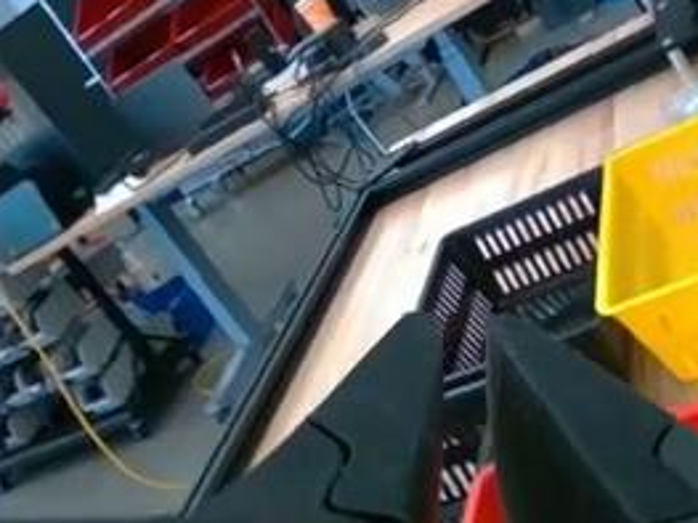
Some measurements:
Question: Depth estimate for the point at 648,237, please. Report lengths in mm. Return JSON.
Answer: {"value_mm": 442}

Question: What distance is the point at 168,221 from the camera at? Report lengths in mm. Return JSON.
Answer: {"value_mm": 3049}

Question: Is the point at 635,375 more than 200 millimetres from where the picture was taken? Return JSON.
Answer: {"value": true}

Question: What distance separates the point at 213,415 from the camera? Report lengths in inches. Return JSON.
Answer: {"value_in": 119.3}

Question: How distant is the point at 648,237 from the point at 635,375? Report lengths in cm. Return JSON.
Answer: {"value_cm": 8.2}

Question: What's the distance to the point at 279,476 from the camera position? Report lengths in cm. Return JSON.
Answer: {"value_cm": 6.7}

